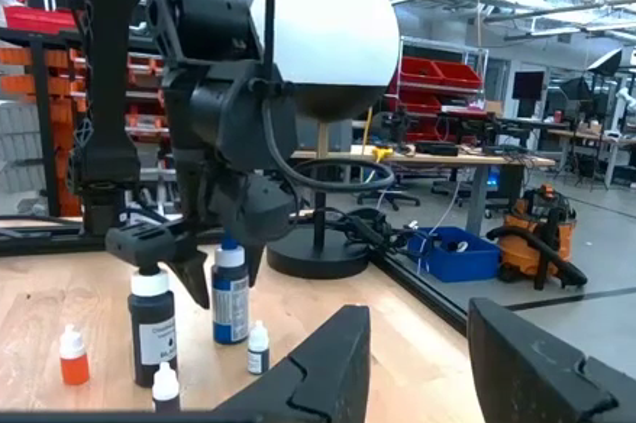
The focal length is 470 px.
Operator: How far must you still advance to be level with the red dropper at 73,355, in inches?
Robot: 8.9 in.
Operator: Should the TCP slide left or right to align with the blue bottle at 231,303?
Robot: Left.
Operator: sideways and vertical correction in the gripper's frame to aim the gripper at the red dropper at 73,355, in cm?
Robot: 25.9 cm left, 17.0 cm down.
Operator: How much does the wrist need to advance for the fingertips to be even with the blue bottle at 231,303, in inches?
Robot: 12.2 in.
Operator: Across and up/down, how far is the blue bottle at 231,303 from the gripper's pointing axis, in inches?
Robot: 6.0 in left, 6.6 in down.
